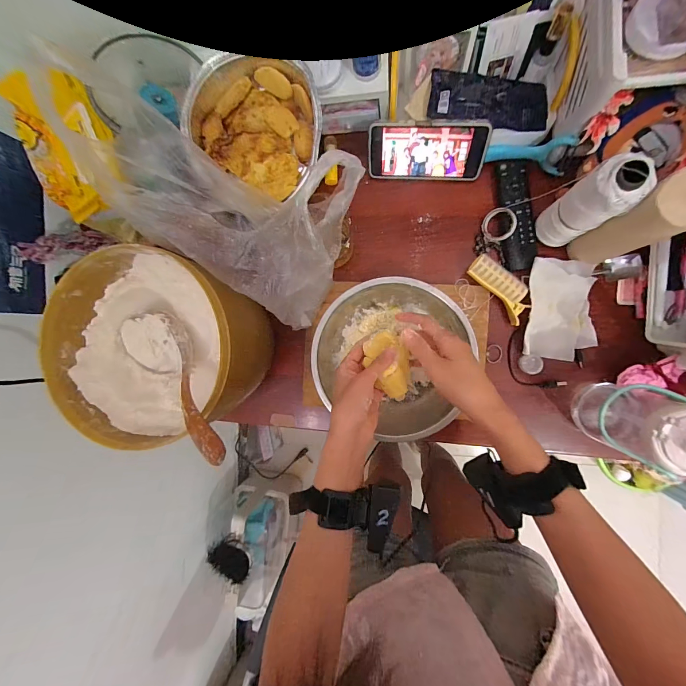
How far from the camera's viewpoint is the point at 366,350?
402 mm

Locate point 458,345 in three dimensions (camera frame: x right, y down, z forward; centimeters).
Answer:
(12.4, 0.3, 34.2)

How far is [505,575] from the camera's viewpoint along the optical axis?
0.426m

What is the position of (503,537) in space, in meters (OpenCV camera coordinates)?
(0.247, 0.299, 0.490)

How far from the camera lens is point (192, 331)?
441 mm

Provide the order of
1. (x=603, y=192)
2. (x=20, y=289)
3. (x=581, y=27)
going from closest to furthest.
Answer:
(x=603, y=192), (x=581, y=27), (x=20, y=289)

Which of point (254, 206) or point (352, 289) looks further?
point (352, 289)

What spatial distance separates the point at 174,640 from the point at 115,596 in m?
0.286

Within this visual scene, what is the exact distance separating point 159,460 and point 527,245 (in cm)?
107.8

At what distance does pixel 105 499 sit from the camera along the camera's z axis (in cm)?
78.1

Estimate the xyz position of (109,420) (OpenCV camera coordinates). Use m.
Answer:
(-0.305, 0.101, 0.417)

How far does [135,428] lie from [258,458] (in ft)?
2.828

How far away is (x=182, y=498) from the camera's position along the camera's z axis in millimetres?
1014

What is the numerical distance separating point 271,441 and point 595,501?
3.977 ft

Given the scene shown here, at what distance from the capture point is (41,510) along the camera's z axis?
0.622 m

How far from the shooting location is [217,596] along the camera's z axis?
3.545 feet

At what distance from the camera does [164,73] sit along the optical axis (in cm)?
46.8

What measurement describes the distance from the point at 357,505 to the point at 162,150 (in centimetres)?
43.0

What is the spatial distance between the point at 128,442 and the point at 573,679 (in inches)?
21.70

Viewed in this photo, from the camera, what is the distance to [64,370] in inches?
15.88

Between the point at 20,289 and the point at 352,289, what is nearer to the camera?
the point at 352,289

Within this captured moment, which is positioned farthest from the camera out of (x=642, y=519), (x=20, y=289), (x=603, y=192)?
(x=642, y=519)

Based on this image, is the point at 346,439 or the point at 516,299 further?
the point at 516,299
